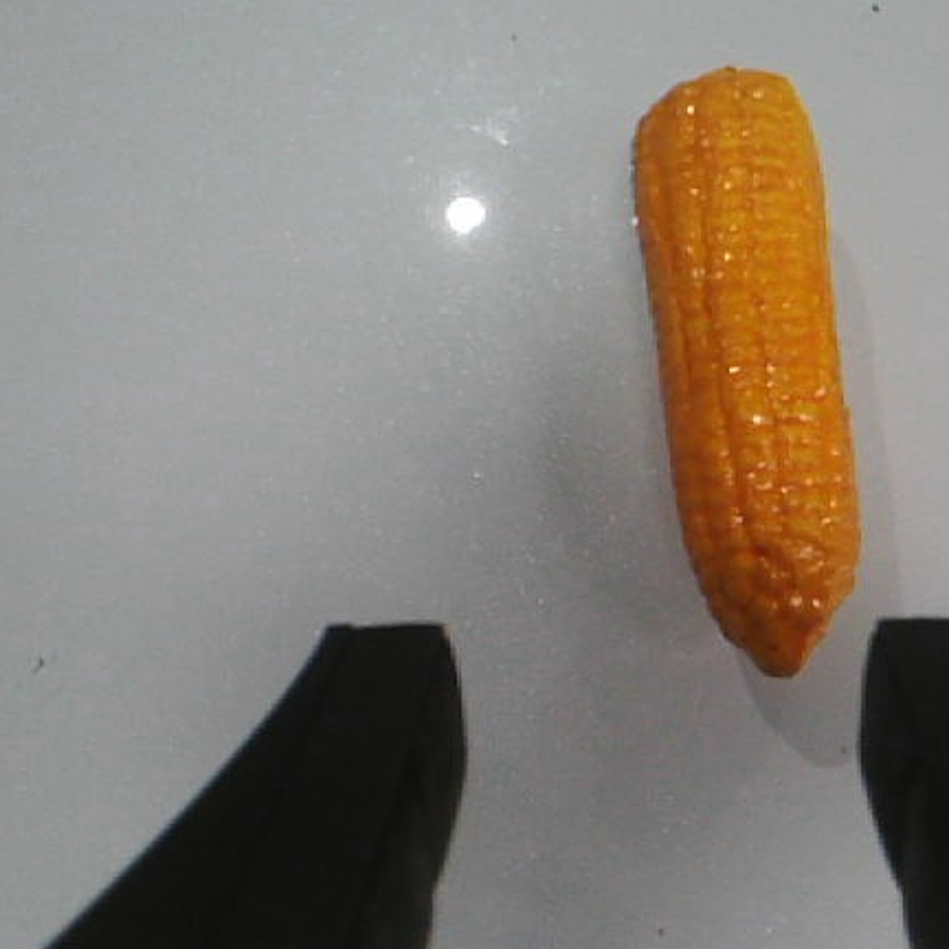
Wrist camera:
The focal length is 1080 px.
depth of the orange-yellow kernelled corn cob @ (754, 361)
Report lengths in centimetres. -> About 21.8 cm.
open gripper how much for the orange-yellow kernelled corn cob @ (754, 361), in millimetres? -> Roughly 37 mm.
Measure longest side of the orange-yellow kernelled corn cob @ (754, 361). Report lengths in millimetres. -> Maybe 132 mm.
